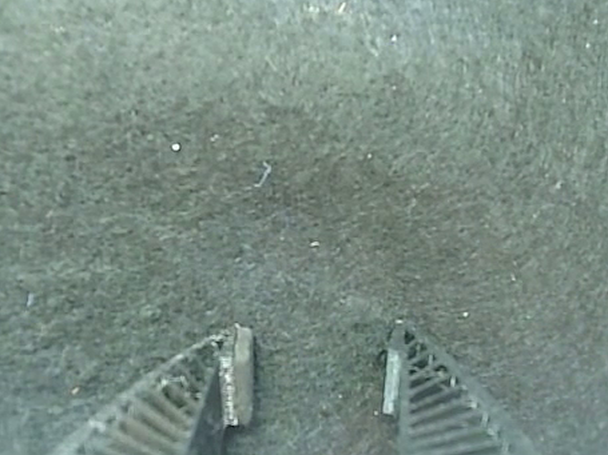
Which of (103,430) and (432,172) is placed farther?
(432,172)

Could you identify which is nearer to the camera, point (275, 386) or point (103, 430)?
point (103, 430)

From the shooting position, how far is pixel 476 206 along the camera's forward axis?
0.141m

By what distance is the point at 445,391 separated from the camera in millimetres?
110

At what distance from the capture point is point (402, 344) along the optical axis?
12.5 cm

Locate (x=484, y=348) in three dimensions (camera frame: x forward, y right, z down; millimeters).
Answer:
(141, 41, 28)

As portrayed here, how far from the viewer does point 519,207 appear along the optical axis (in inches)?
5.62

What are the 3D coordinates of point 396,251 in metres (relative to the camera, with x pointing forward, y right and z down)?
(0.139, 0.021, 0.005)

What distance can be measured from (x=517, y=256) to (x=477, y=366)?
0.088ft

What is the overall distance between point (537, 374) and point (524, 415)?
0.010 metres

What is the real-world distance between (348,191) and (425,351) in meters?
0.039

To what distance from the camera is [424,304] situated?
14.0 centimetres

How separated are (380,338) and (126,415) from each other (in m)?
0.061

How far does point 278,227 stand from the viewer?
0.137 meters

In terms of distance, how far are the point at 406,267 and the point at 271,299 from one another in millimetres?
32

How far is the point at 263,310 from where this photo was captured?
0.135 metres

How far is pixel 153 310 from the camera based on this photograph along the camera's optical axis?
13.2cm

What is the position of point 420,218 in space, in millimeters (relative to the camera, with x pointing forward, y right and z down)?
(139, 26, -2)

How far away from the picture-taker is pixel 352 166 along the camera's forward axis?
0.138 meters

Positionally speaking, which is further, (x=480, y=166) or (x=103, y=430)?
(x=480, y=166)

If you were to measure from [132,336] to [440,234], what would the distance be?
73 mm
